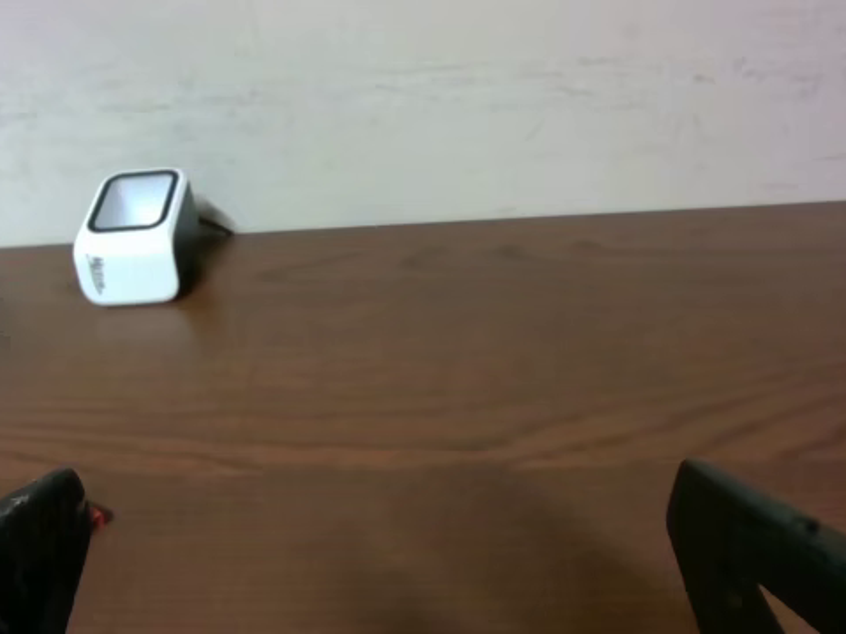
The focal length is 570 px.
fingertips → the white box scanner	444 millimeters.
